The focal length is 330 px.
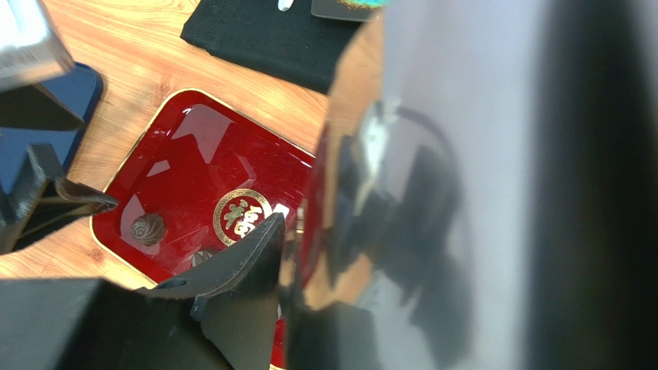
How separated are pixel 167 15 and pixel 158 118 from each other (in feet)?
0.380

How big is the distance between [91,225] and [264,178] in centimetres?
17.6

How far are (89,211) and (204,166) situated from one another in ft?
0.325

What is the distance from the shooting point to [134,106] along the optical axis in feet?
1.100

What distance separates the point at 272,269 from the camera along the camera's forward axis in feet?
0.370

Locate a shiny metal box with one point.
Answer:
[463, 193]

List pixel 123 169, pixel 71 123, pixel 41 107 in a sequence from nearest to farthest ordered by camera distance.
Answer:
pixel 41 107, pixel 71 123, pixel 123 169

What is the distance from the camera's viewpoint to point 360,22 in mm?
318

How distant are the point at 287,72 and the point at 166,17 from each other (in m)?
0.154

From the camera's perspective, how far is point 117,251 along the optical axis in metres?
0.310

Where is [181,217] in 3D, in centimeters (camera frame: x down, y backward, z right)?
(3.2, -31.0, -13.5)

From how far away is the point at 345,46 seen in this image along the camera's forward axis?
314 millimetres

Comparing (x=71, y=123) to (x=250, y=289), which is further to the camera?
(x=71, y=123)

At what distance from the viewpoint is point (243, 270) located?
8.4 centimetres

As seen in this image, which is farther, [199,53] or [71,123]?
[199,53]

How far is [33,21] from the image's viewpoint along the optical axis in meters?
0.149

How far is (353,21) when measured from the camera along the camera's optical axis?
31.9cm

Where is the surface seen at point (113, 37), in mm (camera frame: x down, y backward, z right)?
(-156, -350, -225)
